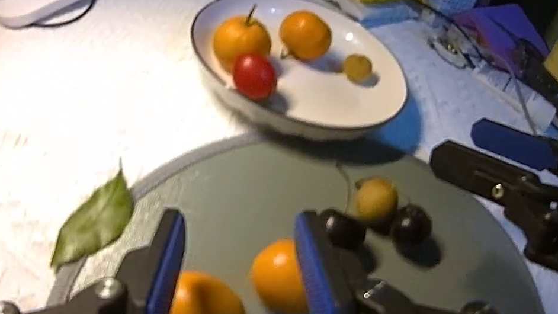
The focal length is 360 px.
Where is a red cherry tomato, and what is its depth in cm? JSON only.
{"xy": [254, 73], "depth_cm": 23.6}
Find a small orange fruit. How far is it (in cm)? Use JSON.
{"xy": [276, 279], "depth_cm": 14.4}
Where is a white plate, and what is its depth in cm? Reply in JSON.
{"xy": [316, 102], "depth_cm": 26.9}
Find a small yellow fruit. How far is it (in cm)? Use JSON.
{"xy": [375, 198], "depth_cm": 19.1}
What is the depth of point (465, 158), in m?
0.138
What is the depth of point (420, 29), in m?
0.424
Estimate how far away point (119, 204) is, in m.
0.179
